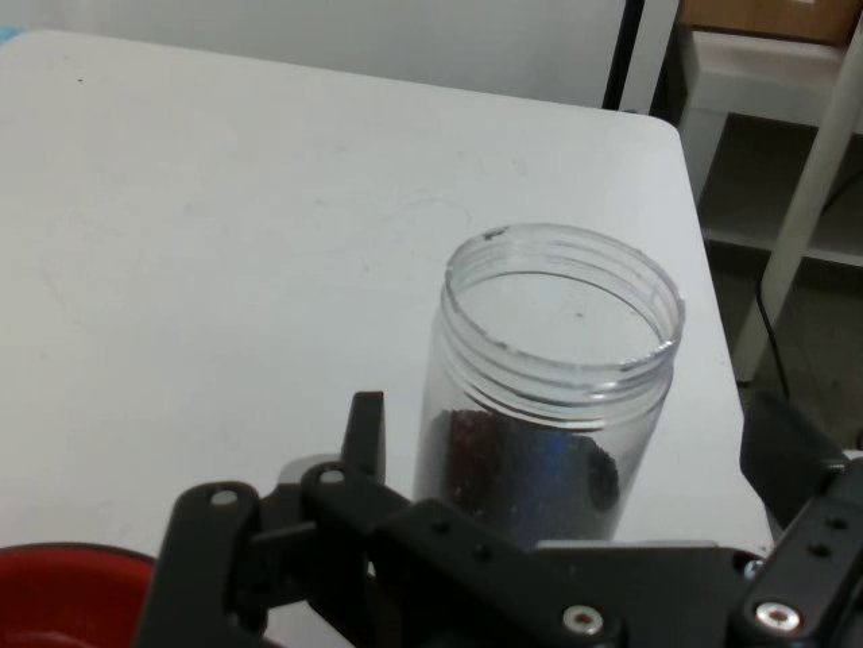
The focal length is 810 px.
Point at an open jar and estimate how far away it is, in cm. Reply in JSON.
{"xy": [553, 392], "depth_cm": 18.6}
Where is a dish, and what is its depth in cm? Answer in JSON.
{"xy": [61, 593], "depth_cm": 26.6}
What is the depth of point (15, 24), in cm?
99.8
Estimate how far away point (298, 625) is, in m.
0.320
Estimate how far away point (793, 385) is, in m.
1.277
